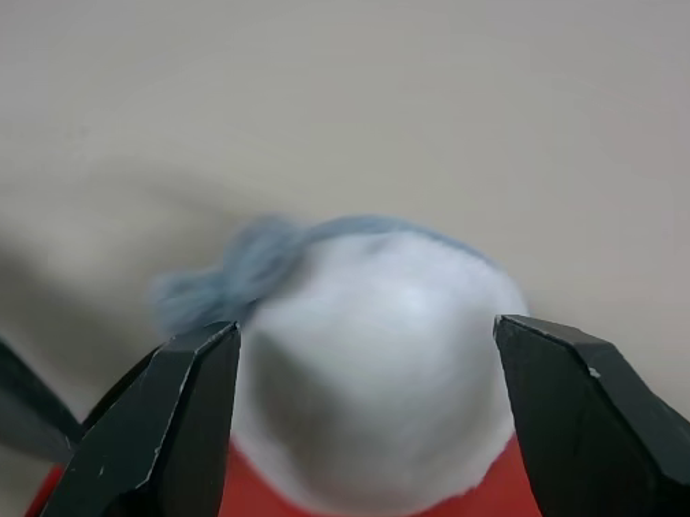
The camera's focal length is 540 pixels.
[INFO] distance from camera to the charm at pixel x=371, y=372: 10 centimeters.
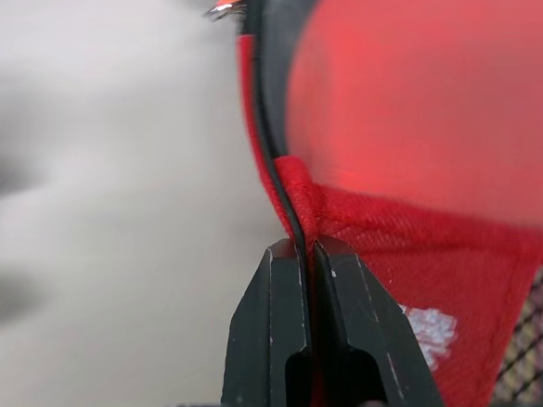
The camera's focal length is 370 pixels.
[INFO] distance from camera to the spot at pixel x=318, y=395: 7 centimeters.
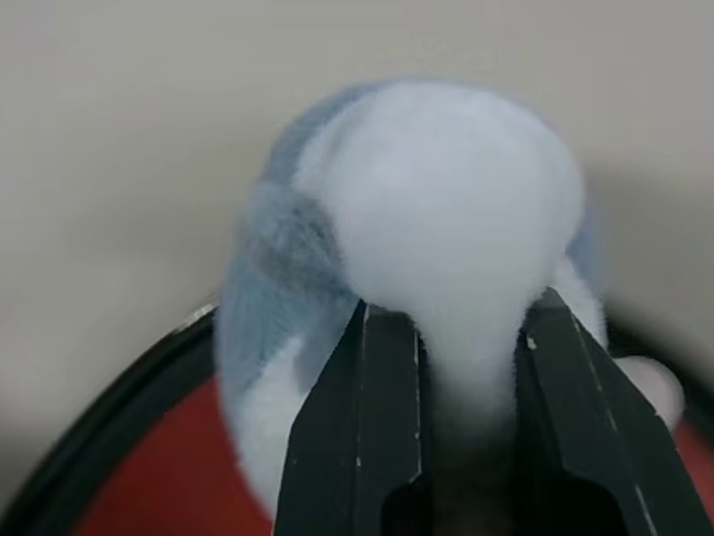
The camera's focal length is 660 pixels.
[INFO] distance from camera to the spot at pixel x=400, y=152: 7 centimeters.
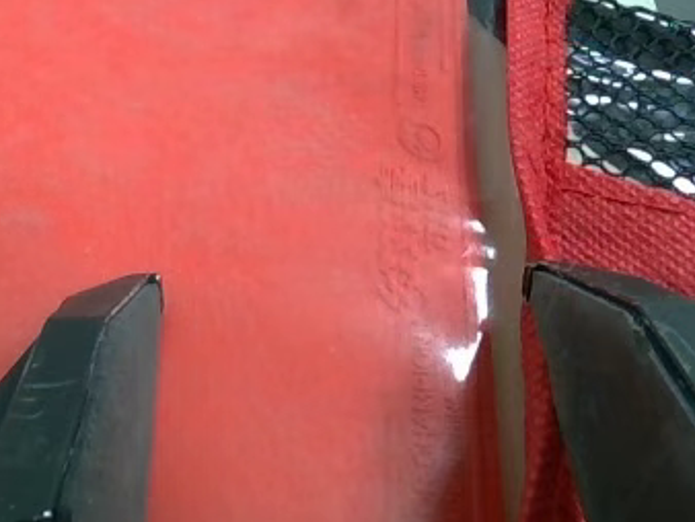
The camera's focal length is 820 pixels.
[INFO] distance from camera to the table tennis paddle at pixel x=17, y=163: 12 centimeters.
